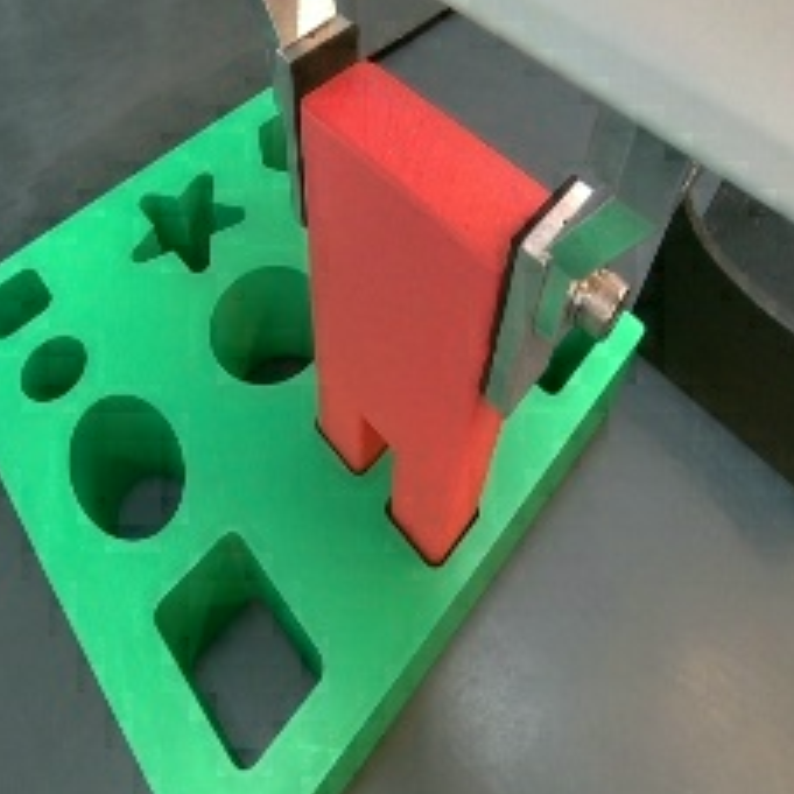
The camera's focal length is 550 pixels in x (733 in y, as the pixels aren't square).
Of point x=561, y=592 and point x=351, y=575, point x=561, y=592 is lower.
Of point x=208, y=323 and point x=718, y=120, point x=718, y=120 is higher.
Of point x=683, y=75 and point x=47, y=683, point x=47, y=683 is lower.
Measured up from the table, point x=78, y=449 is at 45 mm.
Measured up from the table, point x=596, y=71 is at 187 mm.
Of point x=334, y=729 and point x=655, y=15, point x=334, y=729 is lower.
